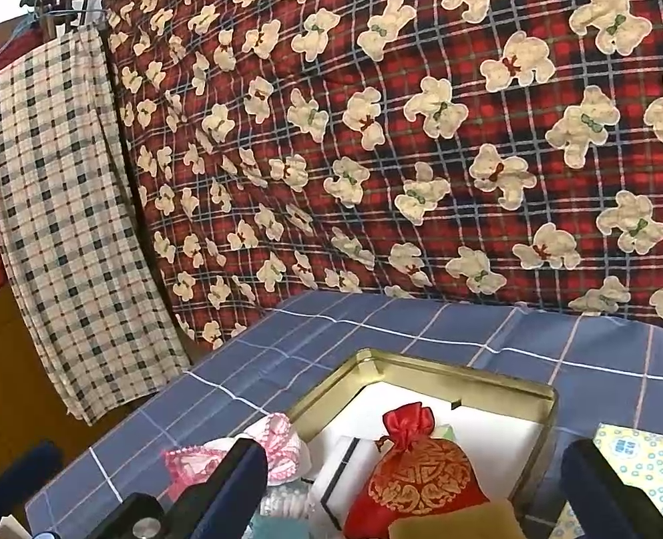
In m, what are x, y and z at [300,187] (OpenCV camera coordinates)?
(-0.048, -0.120, 0.594)

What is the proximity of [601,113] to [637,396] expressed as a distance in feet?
0.87

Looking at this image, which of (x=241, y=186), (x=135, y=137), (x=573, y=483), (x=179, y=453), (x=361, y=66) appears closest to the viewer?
(x=573, y=483)

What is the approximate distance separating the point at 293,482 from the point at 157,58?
2.659 ft

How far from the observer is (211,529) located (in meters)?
0.07

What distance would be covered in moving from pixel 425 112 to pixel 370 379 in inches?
11.30

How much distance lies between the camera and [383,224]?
0.53 meters

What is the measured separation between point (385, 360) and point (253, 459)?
285 mm

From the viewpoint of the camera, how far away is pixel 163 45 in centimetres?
68.0

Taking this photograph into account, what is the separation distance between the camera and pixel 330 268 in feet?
2.22

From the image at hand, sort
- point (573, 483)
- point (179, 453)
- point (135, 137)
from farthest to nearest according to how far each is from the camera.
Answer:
point (135, 137) → point (179, 453) → point (573, 483)

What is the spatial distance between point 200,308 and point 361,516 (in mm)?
837

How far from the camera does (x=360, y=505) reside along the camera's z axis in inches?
7.67

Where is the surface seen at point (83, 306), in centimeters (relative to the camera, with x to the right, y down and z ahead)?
(-63.2, 6.5, 89.9)

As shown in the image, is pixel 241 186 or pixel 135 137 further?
pixel 135 137

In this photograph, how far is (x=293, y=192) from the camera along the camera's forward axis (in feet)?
1.99

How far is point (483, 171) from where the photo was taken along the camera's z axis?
1.343 feet

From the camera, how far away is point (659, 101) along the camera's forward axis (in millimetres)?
260

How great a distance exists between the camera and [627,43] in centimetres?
25.5

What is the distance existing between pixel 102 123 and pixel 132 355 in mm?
581

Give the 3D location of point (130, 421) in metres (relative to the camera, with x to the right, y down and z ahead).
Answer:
(-0.273, 0.184, 0.467)

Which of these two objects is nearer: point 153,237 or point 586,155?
point 586,155

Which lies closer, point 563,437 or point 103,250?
point 563,437
